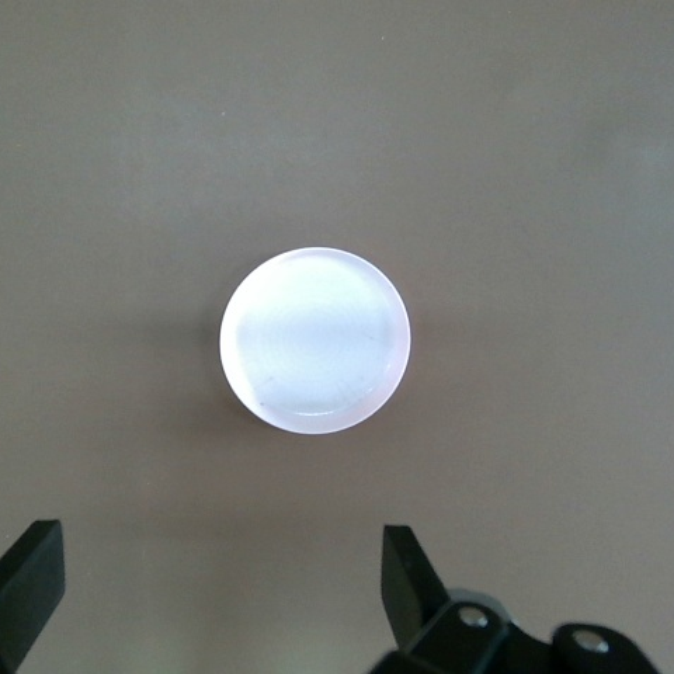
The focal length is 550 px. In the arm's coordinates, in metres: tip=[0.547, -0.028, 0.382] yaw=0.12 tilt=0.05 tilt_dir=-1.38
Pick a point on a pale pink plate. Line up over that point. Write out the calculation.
Pale pink plate: pixel (316, 340)
Spot straight below the gripper: (246, 334)
Gap right in the image ≈ 0.069 m
Gap up in the image ≈ -0.007 m
Image right, in the arm's axes = (cos(yaw), sin(yaw)) = (cos(0.12), sin(0.12)) = (0.993, 0.120)
Image up, in the arm's axes = (-sin(yaw), cos(yaw)) = (-0.120, 0.993)
Move = gap right × image right + gap up × image up = 0.069 × (0.993, 0.120) + (-0.007) × (-0.120, 0.993) = (0.069, 0.001) m
Goal = tip + move = (0.547, -0.028) + (0.069, 0.001) = (0.616, -0.027) m
Distance to move = √(0.069² + 0.001²) = 0.069 m
Already lined up (within 0.02 m)? 0.069 ≥ 0.02, so no
